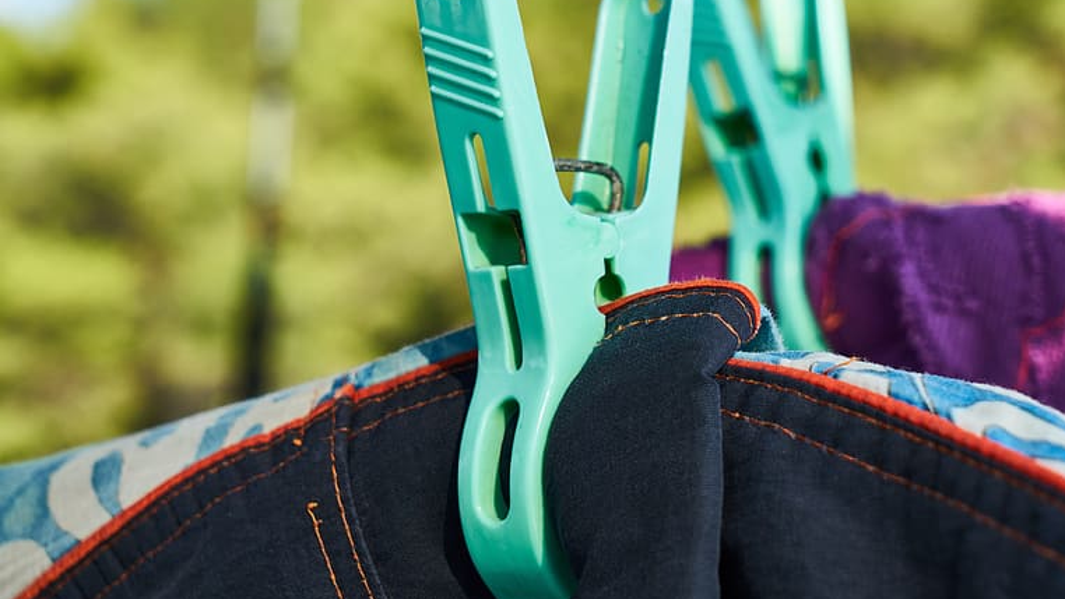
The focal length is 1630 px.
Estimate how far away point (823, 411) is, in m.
0.182
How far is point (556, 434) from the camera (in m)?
0.191
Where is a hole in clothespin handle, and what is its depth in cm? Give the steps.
Location: (505, 458)
Edge pixels: (501, 520), (510, 400)
Apparent span = √((510 - 501)² + (520 - 400)²) = 120 px
Physical span ≈ 1.5 cm
Depth = focal length · physical span / apparent span = 1630 · 1.5 / 120 = 20.4 cm
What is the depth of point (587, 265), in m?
0.201
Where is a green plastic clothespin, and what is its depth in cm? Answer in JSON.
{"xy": [769, 99], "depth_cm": 25.4}
